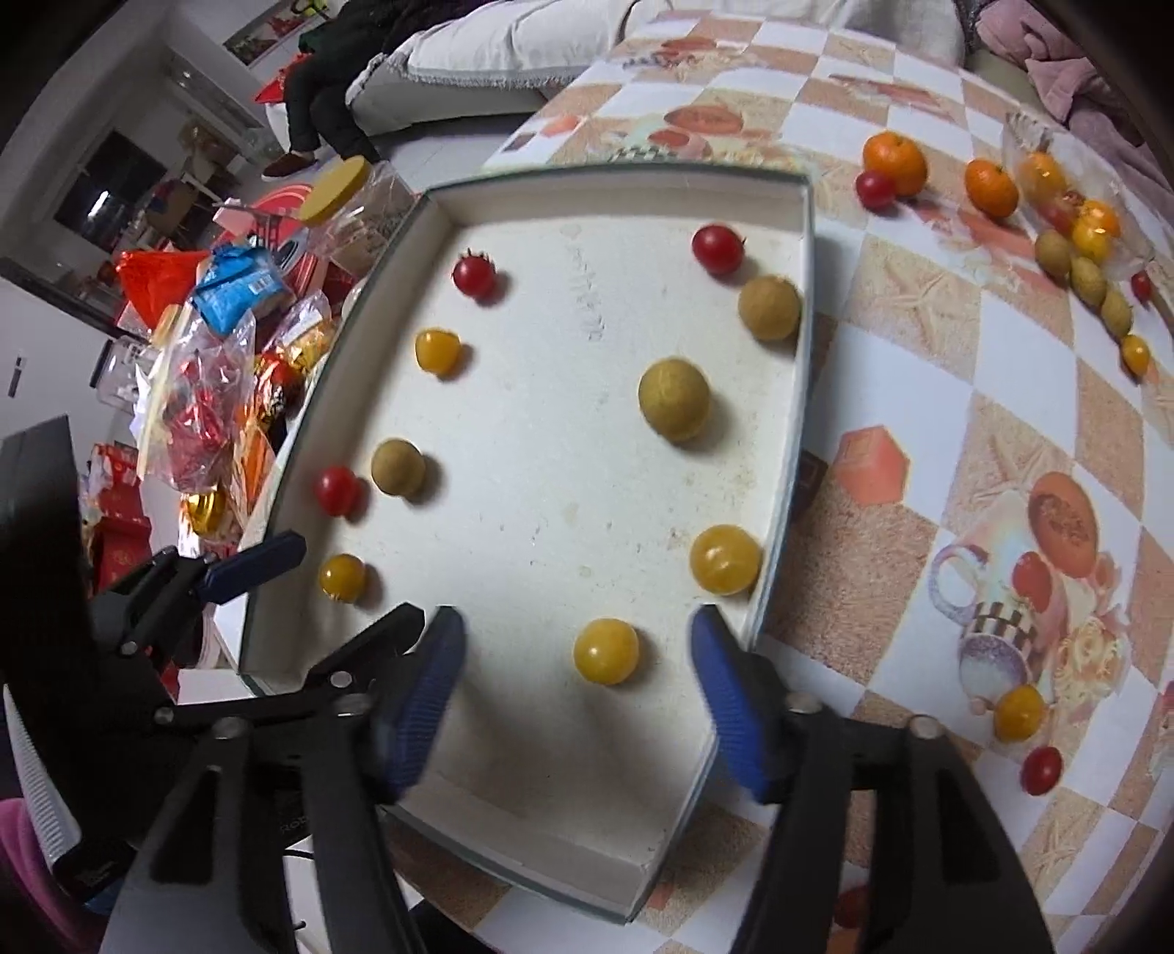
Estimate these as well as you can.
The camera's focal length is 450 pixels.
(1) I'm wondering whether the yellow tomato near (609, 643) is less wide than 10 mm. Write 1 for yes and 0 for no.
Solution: 0
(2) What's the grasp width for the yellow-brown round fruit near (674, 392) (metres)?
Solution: 0.026
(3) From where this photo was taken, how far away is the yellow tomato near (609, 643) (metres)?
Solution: 0.135
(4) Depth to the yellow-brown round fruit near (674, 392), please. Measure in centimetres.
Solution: 14.0
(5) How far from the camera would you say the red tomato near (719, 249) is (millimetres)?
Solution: 155
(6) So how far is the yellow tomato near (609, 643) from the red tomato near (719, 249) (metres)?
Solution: 0.155
